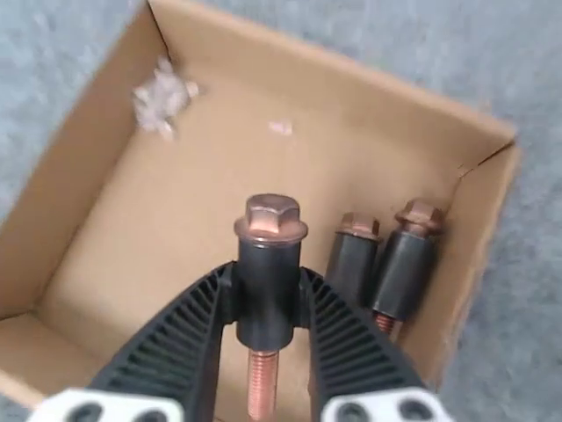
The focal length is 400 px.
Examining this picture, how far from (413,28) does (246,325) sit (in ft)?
0.657

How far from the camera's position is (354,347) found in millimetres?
95

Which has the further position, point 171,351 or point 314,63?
point 314,63

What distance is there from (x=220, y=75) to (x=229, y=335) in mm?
141

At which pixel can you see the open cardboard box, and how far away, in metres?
(79, 167), 0.204 metres

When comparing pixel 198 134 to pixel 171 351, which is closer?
pixel 171 351

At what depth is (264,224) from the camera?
0.116 meters

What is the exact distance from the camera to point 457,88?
0.225m

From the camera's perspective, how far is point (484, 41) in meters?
0.229

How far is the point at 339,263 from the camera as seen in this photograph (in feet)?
0.598

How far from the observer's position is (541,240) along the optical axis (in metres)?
0.202

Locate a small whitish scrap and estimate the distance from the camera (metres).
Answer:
(161,97), 0.221 metres

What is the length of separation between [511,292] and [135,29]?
23.0cm

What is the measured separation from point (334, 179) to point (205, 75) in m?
0.094

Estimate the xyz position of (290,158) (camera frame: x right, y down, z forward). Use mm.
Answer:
(6, -27, 215)

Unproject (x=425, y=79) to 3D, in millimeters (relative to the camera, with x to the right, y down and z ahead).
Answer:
(84, -73, 228)

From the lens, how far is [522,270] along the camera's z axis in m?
0.199

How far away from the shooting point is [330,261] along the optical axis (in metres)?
0.189
